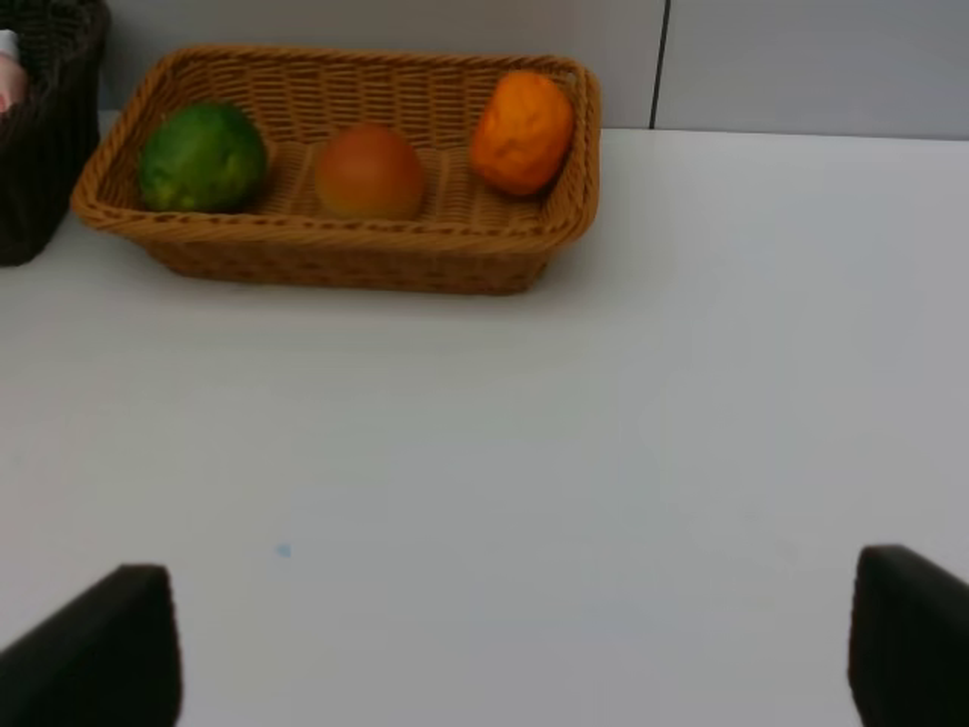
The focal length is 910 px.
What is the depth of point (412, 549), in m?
0.43
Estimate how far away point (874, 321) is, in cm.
53.8
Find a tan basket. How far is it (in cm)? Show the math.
Location: (350, 255)
Edge pixels: (89, 159), (598, 178)
Size in pixels = √((598 − 89)² + (178 − 159)²) = 509 px
Actual size ≈ 30.1 cm
Distance from the camera = focal length × actual size ÷ size in pixels = 910 × 30.1 ÷ 509 = 53.8 cm
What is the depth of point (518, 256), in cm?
50.2
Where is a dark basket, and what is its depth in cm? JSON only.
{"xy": [47, 168], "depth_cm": 57.4}
